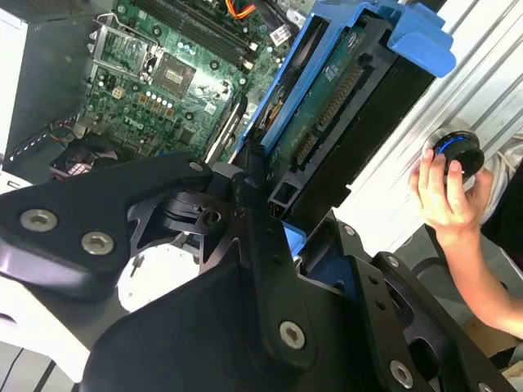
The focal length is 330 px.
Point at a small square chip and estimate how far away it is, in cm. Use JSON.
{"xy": [173, 77], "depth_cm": 39.9}
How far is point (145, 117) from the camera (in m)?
0.429
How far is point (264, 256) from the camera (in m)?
0.081
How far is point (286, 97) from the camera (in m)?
0.154
